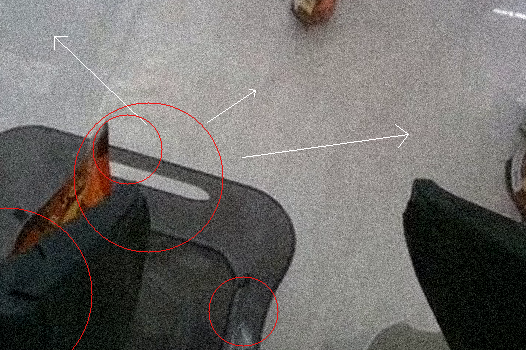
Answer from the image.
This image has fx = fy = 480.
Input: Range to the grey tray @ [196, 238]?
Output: Around 277 mm.
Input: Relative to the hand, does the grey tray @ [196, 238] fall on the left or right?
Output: Left.
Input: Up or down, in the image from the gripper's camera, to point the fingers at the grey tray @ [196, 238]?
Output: Down.
